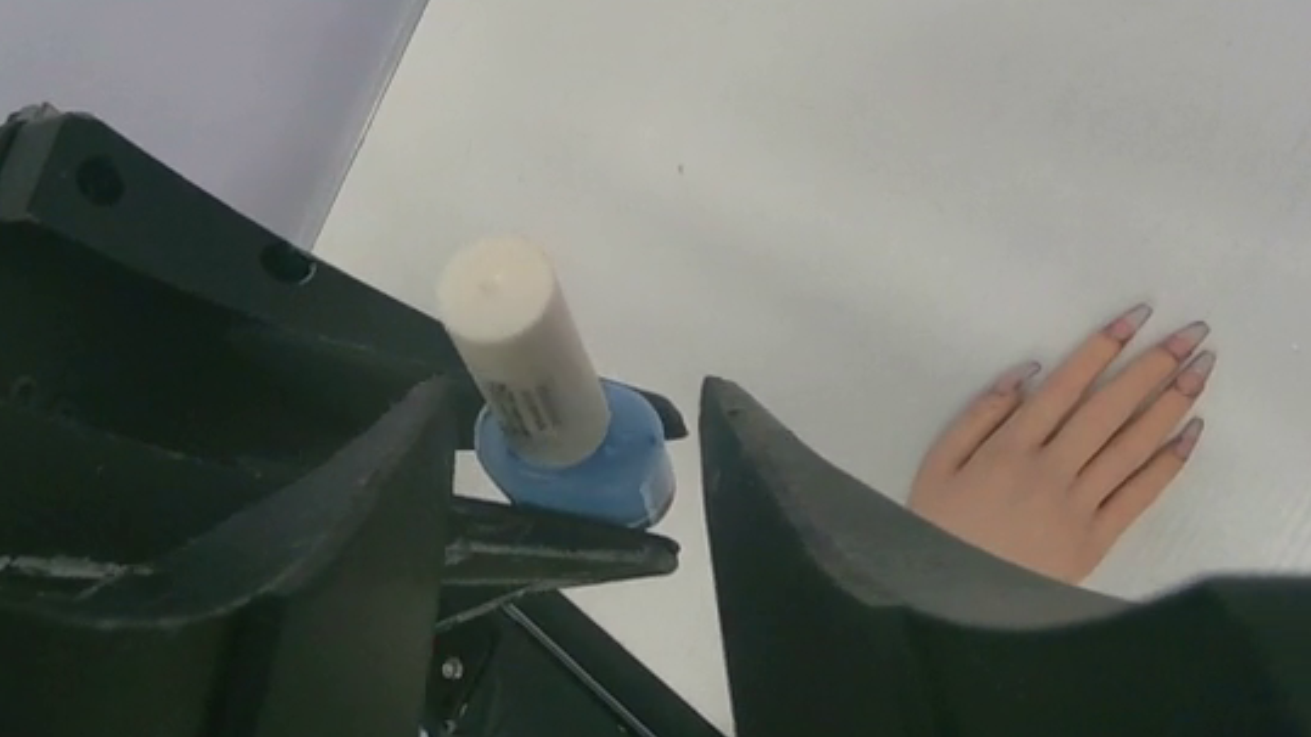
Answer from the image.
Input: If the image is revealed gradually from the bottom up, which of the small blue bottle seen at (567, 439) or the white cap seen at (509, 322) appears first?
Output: the small blue bottle
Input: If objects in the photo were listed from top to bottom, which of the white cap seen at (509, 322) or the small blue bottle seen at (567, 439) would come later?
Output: the small blue bottle
